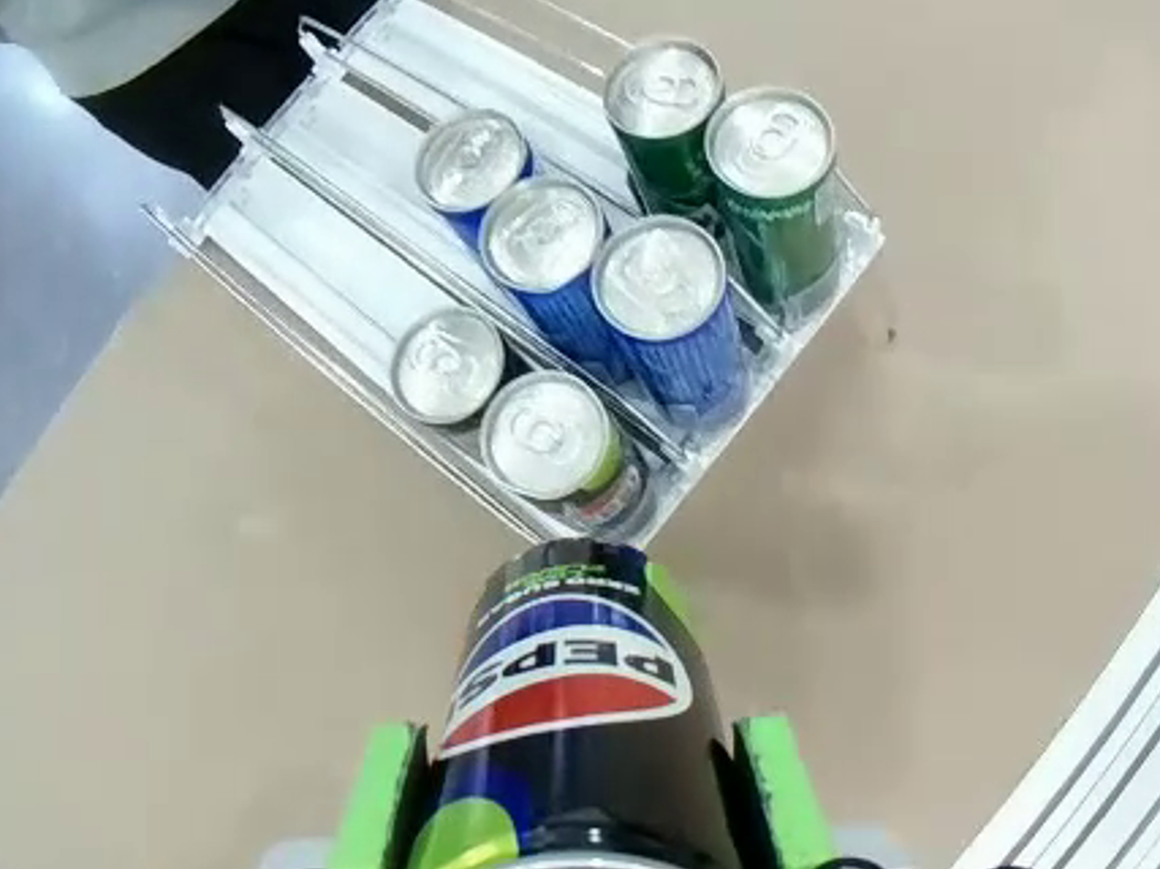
The real-world distance between the blue Pocari Sweat can located at x=476, y=156 and the green can located at x=772, y=137 is approximately 13 cm.
Edge to edge, the green can located at x=772, y=137 spans 4 cm.
The blue Pocari Sweat can located at x=476, y=156 measures 5 cm across.
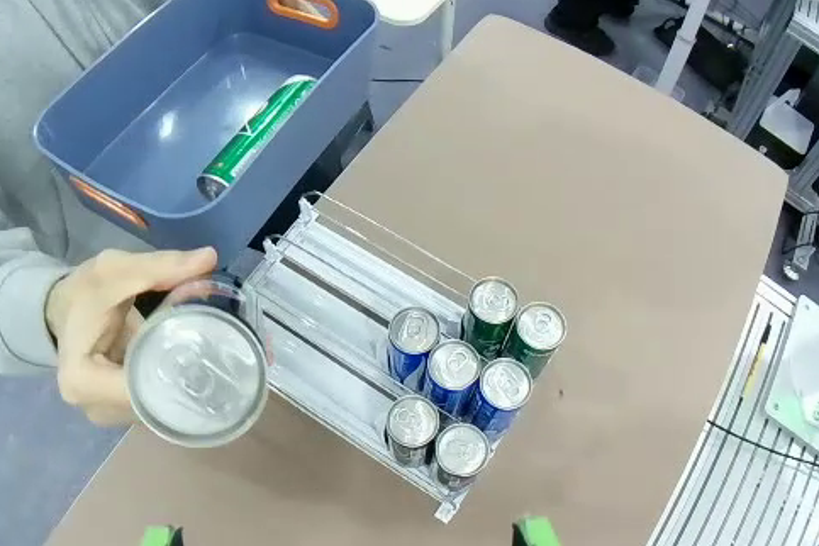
The real-world distance between the blue Pocari Sweat can located at x=412, y=329 and the blue bin located at x=150, y=114 is approximately 35 cm.
